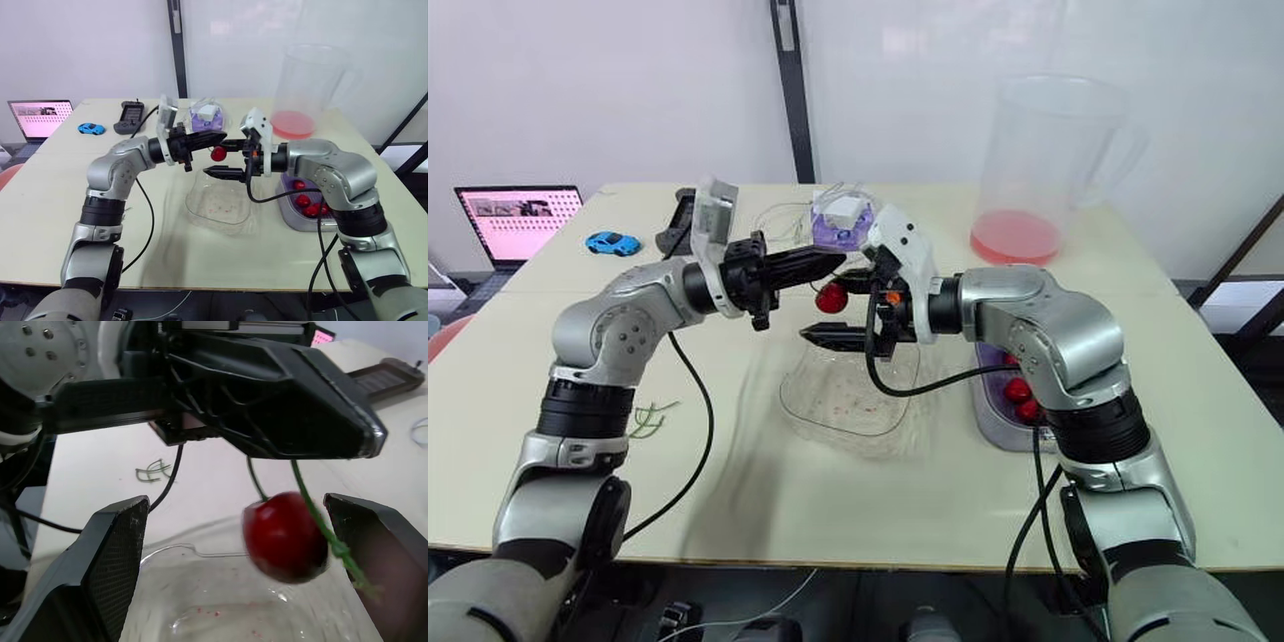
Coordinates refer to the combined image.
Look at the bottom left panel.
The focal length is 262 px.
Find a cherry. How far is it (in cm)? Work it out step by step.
Location: (283, 535)
Endpoints: (262, 502), (304, 579)
Size in pixels = sqrt((304 - 262)^2 + (579 - 502)^2) = 88 px
Real size: about 2.5 cm
Depth = focal length * real size / size in pixels = 262 * 2.5 / 88 = 7.4 cm
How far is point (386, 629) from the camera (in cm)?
6.6
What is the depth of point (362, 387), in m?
0.465
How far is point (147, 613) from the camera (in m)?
0.243
